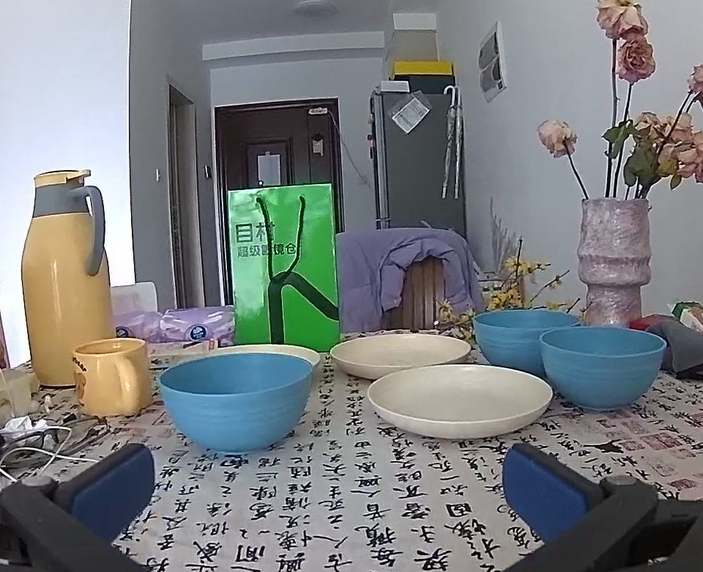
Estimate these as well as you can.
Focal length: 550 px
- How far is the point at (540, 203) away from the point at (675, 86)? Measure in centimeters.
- 106.2 centimeters
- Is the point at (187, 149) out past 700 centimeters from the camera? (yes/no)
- no
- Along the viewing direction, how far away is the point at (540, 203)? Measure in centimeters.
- 213.3 centimeters
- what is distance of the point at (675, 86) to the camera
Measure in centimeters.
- 108.1 centimeters
